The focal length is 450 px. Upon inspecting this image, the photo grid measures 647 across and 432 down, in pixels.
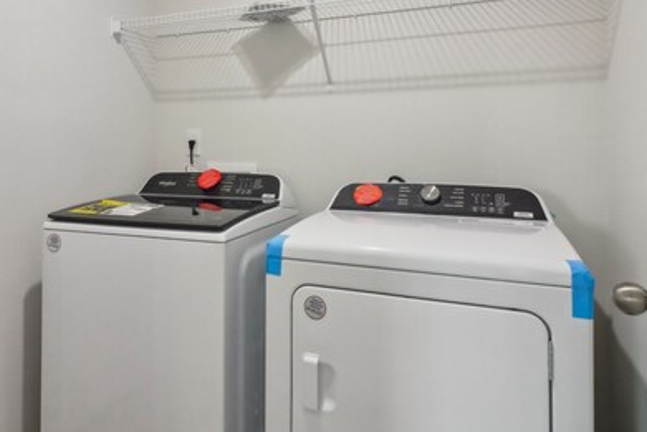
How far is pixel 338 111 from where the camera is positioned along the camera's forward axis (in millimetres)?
2032

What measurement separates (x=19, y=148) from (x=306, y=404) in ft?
4.40

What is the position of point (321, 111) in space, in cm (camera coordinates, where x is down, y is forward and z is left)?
(-49, 205, 2)

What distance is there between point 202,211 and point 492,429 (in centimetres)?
104

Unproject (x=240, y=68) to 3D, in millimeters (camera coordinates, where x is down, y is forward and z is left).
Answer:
(-730, 2117, 416)

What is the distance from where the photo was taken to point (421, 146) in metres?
1.96

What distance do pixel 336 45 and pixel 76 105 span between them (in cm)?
118

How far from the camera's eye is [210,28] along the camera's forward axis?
212 centimetres

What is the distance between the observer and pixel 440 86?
6.28 ft

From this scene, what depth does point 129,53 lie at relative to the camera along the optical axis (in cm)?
206

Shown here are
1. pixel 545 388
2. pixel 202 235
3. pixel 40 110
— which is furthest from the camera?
pixel 40 110

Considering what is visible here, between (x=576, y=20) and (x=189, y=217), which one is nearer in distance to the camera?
(x=189, y=217)

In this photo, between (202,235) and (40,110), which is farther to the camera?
(40,110)

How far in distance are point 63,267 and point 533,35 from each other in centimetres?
194

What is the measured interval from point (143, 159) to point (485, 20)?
5.60 feet

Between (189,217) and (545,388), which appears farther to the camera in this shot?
(189,217)

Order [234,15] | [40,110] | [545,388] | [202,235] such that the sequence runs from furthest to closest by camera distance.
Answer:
1. [234,15]
2. [40,110]
3. [202,235]
4. [545,388]

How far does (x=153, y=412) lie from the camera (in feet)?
4.71

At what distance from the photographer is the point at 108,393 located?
4.82 ft

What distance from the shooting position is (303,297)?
1.24m

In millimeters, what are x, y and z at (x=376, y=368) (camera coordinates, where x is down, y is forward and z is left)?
(371, 1197, -120)

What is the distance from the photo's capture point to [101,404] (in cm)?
148

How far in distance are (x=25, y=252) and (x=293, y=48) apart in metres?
1.43
